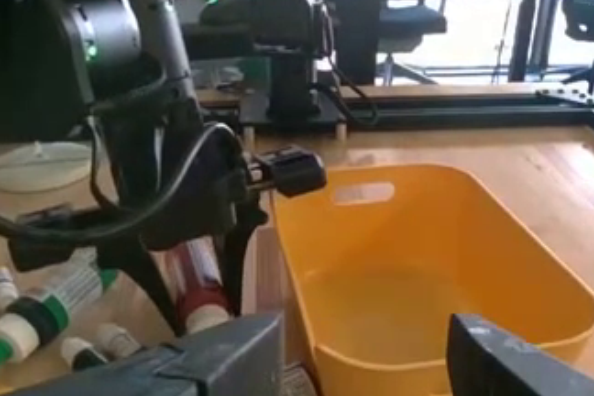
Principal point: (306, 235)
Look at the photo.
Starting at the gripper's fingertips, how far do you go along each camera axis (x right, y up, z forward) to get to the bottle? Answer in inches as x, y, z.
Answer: (-3.1, -0.7, 9.6)
